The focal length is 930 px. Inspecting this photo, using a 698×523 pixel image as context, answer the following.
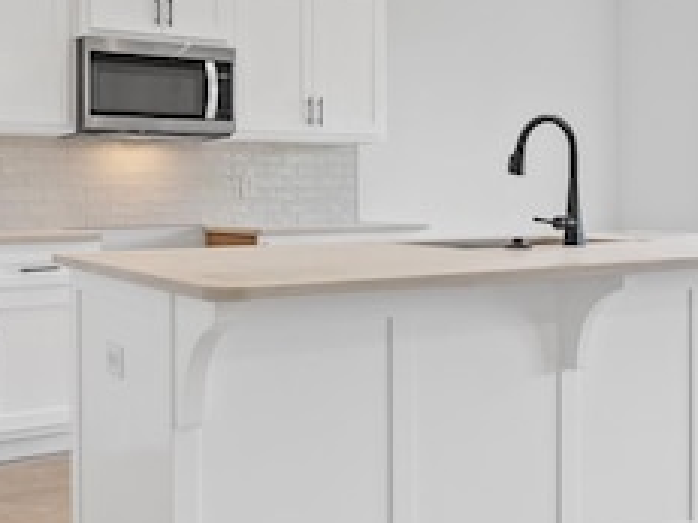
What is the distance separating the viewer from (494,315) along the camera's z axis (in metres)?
2.27

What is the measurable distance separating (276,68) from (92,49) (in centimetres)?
98

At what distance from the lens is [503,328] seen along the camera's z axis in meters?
2.29

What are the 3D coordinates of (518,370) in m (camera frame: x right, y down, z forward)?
(0.41, 0.26, 2.33)

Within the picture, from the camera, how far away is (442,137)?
565 cm

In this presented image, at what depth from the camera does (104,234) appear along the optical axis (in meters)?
4.09

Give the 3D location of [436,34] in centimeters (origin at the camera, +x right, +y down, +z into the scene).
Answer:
(53, -140, 558)

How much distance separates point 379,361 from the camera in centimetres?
209

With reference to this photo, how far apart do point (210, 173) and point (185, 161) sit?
15cm

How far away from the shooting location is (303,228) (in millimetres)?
4548

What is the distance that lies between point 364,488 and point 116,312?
0.68 m

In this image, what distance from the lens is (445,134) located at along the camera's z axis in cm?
566

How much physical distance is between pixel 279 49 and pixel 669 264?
8.96 feet

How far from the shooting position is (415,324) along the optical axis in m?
2.13

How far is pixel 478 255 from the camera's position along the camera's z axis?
2322 mm

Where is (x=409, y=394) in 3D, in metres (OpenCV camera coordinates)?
(0.13, 0.29, 2.14)
